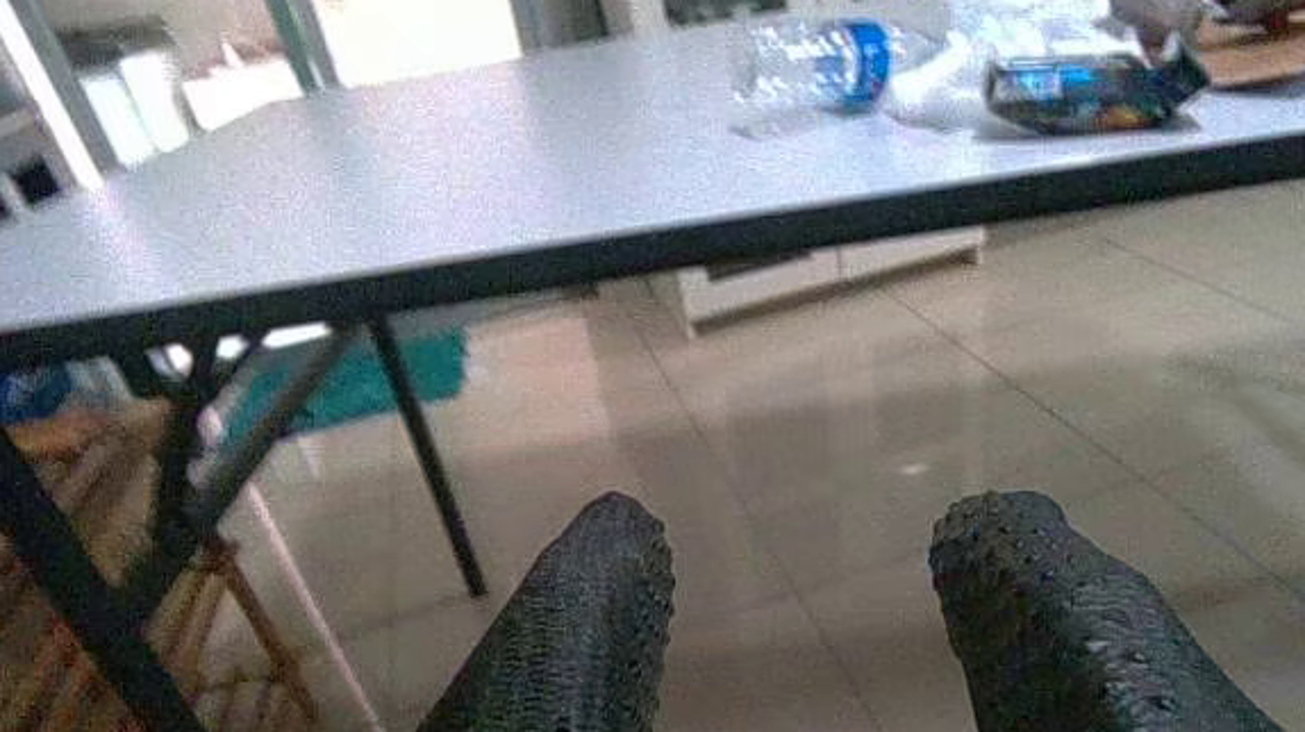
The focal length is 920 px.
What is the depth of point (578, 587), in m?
0.076
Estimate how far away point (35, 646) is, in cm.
66.7
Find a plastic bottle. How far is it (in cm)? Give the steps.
Location: (799, 67)
Edge pixels: (735, 85), (933, 41)
Size in the image = sqrt((933 - 735)^2 + (85 - 41)^2) = 203 px
Actual size ≈ 11.9 cm
Distance from the camera = focal length * actual size / size in the image = 920 * 11.9 / 203 = 53.9 cm
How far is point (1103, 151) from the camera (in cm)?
42.6
